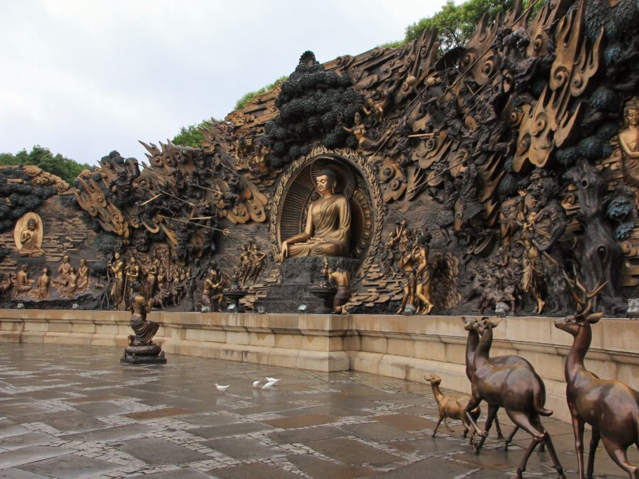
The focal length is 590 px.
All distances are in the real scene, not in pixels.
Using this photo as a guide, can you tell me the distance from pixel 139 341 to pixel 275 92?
34.9 ft

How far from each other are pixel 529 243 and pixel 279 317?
16.0ft

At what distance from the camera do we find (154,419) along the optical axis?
6.01 meters

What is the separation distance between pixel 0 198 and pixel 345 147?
15.8 m

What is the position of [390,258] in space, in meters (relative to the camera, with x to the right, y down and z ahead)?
(1.78, 0.48, 14.85)

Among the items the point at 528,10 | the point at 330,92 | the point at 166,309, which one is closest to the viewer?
the point at 528,10

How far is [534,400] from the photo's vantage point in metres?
4.17

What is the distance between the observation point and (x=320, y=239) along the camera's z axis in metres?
17.1

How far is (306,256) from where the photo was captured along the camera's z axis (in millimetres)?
16874

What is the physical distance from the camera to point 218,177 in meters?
20.6

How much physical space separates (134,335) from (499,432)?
27.9 feet

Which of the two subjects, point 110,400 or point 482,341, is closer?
point 482,341

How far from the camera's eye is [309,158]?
1772 centimetres

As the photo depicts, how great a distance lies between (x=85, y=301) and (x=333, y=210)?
10981 millimetres

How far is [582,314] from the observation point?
405 centimetres

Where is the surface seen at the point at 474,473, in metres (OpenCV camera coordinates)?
(1.11, 1.68, 4.22)

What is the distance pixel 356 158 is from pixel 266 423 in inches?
444

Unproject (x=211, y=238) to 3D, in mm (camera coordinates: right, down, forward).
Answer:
(-3739, -49, 20415)

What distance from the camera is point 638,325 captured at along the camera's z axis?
4884 mm

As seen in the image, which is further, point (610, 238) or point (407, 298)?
point (407, 298)

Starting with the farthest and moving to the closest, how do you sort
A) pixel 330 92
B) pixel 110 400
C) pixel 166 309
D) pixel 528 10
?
pixel 166 309 → pixel 330 92 → pixel 528 10 → pixel 110 400

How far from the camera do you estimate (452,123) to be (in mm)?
13255
